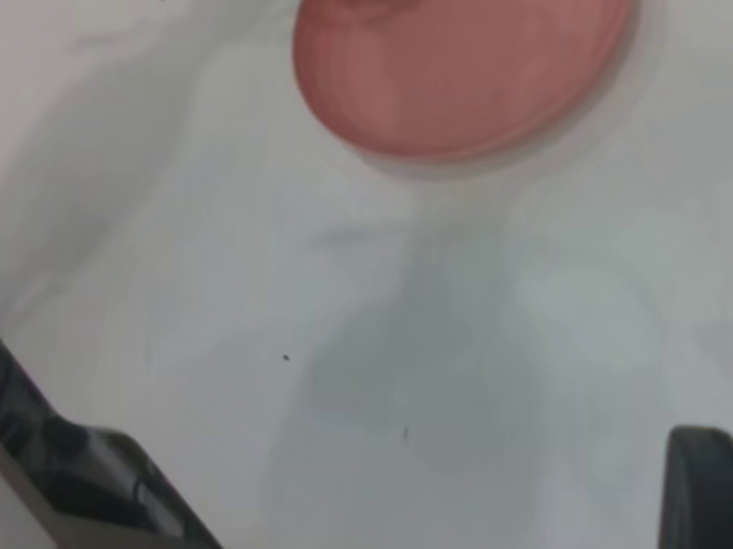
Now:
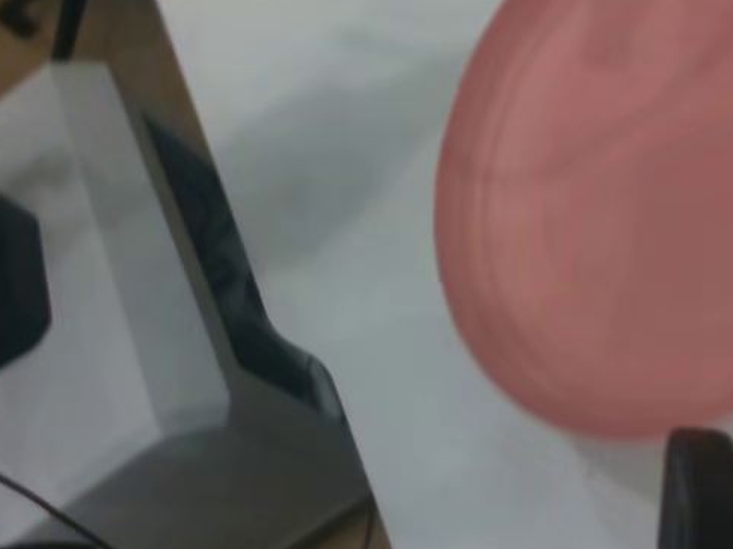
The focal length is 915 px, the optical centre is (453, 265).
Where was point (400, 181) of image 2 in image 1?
[158, 241]
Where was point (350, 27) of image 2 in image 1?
[67, 118]
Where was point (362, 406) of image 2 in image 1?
[180, 458]
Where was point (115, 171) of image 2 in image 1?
out of view
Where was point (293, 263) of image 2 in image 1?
[71, 352]
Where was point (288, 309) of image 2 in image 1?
[79, 397]
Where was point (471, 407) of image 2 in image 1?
[285, 419]
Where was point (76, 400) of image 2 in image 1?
out of view
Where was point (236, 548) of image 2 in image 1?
out of view
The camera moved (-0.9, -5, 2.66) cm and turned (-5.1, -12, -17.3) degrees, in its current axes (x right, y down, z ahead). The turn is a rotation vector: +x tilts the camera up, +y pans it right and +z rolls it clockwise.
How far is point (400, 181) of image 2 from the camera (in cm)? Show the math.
Same point in image 1: (158, 241)
Lens distortion: small
Without the rotation = (158, 241) rotated by (5.1, 12, 17.3) degrees = (386, 107)
Shift in y = 107 − 181 = -74 px
Pixels from centre = 107 − 265 = -158 px
Depth = (focal length × move down − pixels from centre × move ahead) ÷ shift = (915 × (-5) − (-158) × 2.66) ÷ (-74) = (-4575 − (-420.28)) ÷ (-74) = -4154.72 ÷ (-74) = 56.1 cm
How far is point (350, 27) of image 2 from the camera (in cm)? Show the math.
Same point in image 1: (67, 118)
Lens distortion: small
Without the rotation = (67, 118) rotated by (5.1, 12, 17.3) degrees = (338, -32)
Shift in y = -32 − 27 = -59 px
Pixels from centre = -32 − 265 = -297 px
Depth = (focal length × move down − pixels from centre × move ahead) ÷ shift = (915 × (-5) − (-297) × 2.66) ÷ (-59) = (-4575 − (-790.02)) ÷ (-59) = -3784.98 ÷ (-59) = 64.2 cm
